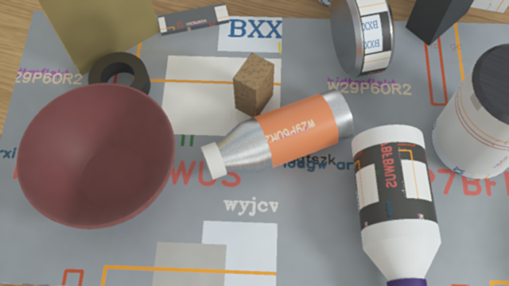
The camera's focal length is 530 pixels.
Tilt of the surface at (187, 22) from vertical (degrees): 89
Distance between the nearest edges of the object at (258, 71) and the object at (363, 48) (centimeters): 7.1
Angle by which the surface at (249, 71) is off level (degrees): 0
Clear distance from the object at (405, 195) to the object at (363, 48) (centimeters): 6.3
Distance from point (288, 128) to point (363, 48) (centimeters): 9.5
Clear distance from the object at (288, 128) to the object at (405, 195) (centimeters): 0.7
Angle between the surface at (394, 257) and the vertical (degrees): 46
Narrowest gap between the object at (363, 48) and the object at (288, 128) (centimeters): 2.6
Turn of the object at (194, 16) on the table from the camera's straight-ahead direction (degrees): 78
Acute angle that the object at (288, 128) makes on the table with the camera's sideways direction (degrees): 22
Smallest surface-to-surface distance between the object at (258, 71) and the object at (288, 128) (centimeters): 1.0
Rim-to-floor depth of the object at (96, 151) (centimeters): 5.5
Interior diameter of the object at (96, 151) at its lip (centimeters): 12.2
